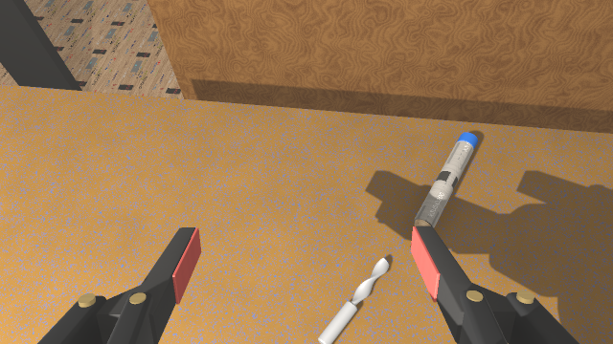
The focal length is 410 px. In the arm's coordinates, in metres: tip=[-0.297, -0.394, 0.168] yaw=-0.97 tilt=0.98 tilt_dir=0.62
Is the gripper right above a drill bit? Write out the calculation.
Drill bit: pixel (352, 306)
Where the gripper would land if it went straight down: (310, 317)
Gap right in the picture: about 0.026 m
Gap up in the picture: about 0.004 m
Picture right, in the arm's axes = (cos(yaw), sin(yaw)) = (cos(-0.97), sin(-0.97)) = (0.565, -0.825)
Picture up, in the arm's axes = (-sin(yaw), cos(yaw)) = (0.825, 0.565)
Move = gap right * picture right + gap up * picture up = 0.026 * (0.565, -0.825) + 0.004 * (0.825, 0.565) = (0.018, -0.019) m
Target = tip + move = (-0.297, -0.394) + (0.018, -0.019) = (-0.279, -0.413) m
Length of the move = sqrt(0.018^2 + (-0.019)^2) = 0.026 m
Lined up (within 0.02 m)? 0.026 >= 0.02, so no
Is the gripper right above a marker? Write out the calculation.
Marker: pixel (446, 180)
Where the gripper would land if it went straight down: (310, 317)
Gap right in the picture: about 0.102 m
Gap up in the picture: about 0.092 m
Picture right, in the arm's axes = (cos(yaw), sin(yaw)) = (cos(-0.97), sin(-0.97)) = (0.565, -0.825)
Picture up, in the arm's axes = (-sin(yaw), cos(yaw)) = (0.825, 0.565)
Move = gap right * picture right + gap up * picture up = 0.102 * (0.565, -0.825) + 0.092 * (0.825, 0.565) = (0.134, -0.032) m
Target = tip + move = (-0.297, -0.394) + (0.134, -0.032) = (-0.163, -0.426) m
Length of the move = sqrt(0.134^2 + (-0.032)^2) = 0.138 m
Lined up (within 0.02 m)? 0.138 >= 0.02, so no
